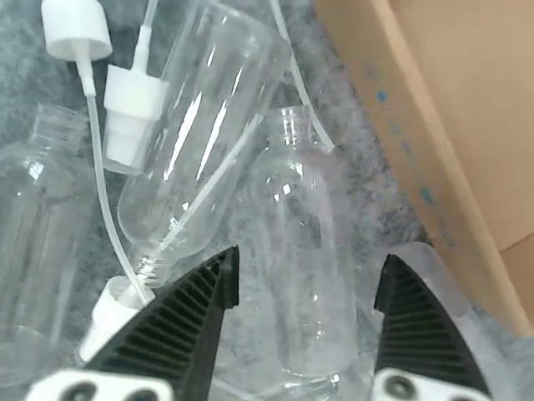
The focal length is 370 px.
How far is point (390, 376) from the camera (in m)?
0.076
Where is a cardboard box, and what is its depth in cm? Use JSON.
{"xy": [440, 70], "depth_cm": 17.8}
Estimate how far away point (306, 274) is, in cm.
18.7
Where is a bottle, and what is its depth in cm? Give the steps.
Location: (47, 183)
Edge pixels: (47, 106), (47, 368)
Span in the image = 368 - 106 = 262 px
Real span ~ 12.3 cm
Distance from the camera = focal length * real span / span in the image = 370 * 12.3 / 262 = 17.4 cm
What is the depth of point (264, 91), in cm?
17.3
